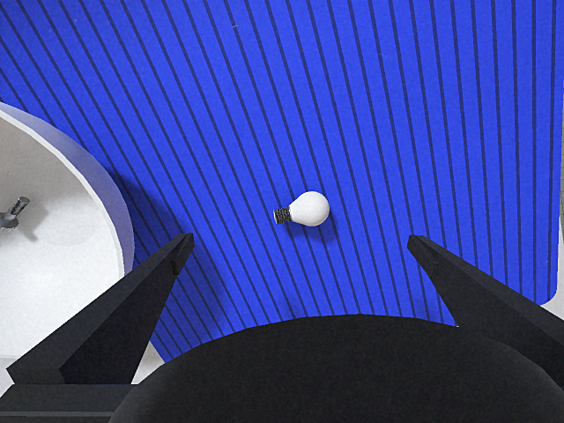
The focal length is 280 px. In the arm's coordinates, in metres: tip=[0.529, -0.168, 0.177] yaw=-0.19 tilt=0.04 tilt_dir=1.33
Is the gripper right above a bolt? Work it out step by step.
Bolt: at (10, 218)
Spot straight below the gripper: (293, 191)
Offset right in the image ≈ -0.198 m
Offset up in the image ≈ -0.018 m
Image right, in the arm's axes = (cos(yaw), sin(yaw)) = (cos(-0.19), sin(-0.19)) = (0.982, -0.189)
Image up, in the arm's axes = (-sin(yaw), cos(yaw)) = (0.189, 0.982)
Move = offset right × image right + offset up × image up = -0.198 × (0.982, -0.189) + (-0.018) × (0.189, 0.982) = (-0.198, 0.020) m
Target = tip + move = (0.529, -0.168) + (-0.198, 0.020) = (0.331, -0.148) m
Distance to move = √((-0.198)² + 0.020²) = 0.199 m
Lined up (within 0.02 m)? 0.199 ≥ 0.02, so no
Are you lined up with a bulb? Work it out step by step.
Bulb: at (304, 210)
Spot straight below the gripper: (293, 191)
Offset right in the image ≈ 0.006 m
Offset up in the image ≈ -0.006 m
Image right, in the arm's axes = (cos(yaw), sin(yaw)) = (cos(-0.19), sin(-0.19)) = (0.982, -0.189)
Image up, in the arm's axes = (-sin(yaw), cos(yaw)) = (0.189, 0.982)
Move = offset right × image right + offset up × image up = 0.006 × (0.982, -0.189) + (-0.006) × (0.189, 0.982) = (0.005, -0.007) m
Target = tip + move = (0.529, -0.168) + (0.005, -0.007) = (0.534, -0.175) m
Distance to move = √(0.005² + (-0.007)²) = 0.009 m
Lined up (within 0.02 m)? 0.009 < 0.02, so yes
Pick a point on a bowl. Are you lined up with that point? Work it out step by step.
Bowl: at (55, 231)
Spot straight below the gripper: (293, 191)
Offset right in the image ≈ -0.180 m
Offset up in the image ≈ -0.033 m
Image right, in the arm's axes = (cos(yaw), sin(yaw)) = (cos(-0.19), sin(-0.19)) = (0.982, -0.189)
Image up, in the arm's axes = (-sin(yaw), cos(yaw)) = (0.189, 0.982)
Move = offset right × image right + offset up × image up = -0.180 × (0.982, -0.189) + (-0.033) × (0.189, 0.982) = (-0.183, 0.002) m
Target = tip + move = (0.529, -0.168) + (-0.183, 0.002) = (0.346, -0.166) m
Distance to move = √((-0.183)² + 0.002²) = 0.183 m
Lined up (within 0.02 m)? 0.183 ≥ 0.02, so no
